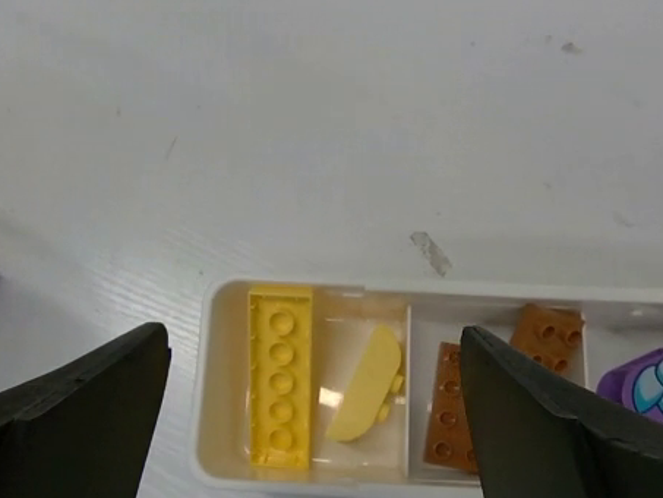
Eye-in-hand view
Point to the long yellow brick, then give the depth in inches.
(277, 380), 11.3 inches
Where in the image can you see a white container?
(291, 484)
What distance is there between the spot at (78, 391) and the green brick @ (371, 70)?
Not in this picture
